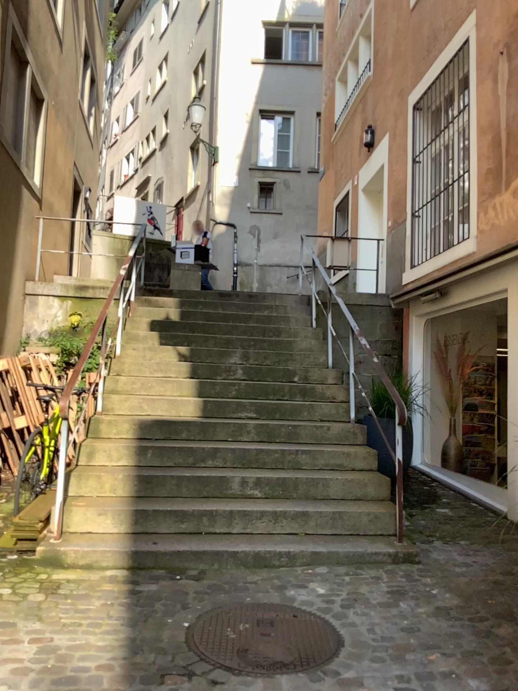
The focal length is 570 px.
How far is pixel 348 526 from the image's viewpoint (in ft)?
12.9

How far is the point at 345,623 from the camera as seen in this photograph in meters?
2.82

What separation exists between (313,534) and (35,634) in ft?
6.17

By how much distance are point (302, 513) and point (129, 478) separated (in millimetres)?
1285

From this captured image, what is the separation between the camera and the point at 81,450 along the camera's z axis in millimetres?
4516

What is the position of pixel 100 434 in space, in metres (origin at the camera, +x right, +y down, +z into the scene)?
(-1.34, 0.76, 4.77)

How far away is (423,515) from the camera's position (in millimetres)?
4633

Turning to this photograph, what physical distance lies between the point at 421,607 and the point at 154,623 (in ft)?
4.49

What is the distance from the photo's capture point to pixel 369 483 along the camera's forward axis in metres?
4.36

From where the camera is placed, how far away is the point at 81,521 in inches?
148

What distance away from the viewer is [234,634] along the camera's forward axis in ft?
8.76

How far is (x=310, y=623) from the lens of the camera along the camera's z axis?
279 centimetres

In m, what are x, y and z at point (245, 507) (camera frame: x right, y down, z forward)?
(-0.10, 1.15, 4.02)

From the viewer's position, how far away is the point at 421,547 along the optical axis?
3.88m

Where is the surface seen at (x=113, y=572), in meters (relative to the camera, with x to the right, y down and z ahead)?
(-0.85, 1.32, 3.30)
